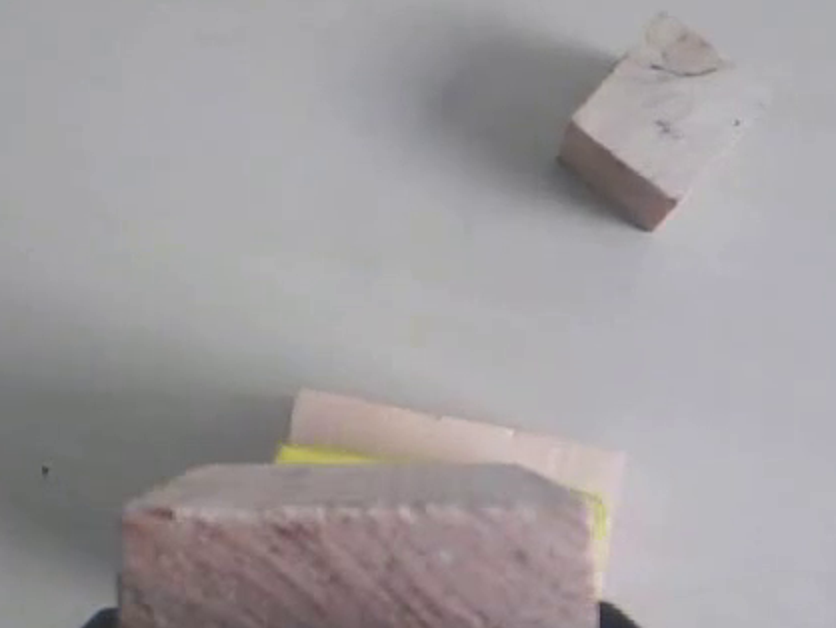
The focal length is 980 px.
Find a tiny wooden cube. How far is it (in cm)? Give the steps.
Location: (673, 105)
Edge pixels: (606, 79), (708, 163)
Size in the image = √((708 - 606)² + (163 - 79)²) = 132 px
Physical size ≈ 3.7 cm
Distance = focal length × physical size / size in the image = 980 × 3.7 / 132 = 27.5 cm
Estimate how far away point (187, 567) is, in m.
0.093
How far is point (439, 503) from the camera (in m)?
0.094
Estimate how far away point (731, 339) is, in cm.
30.8
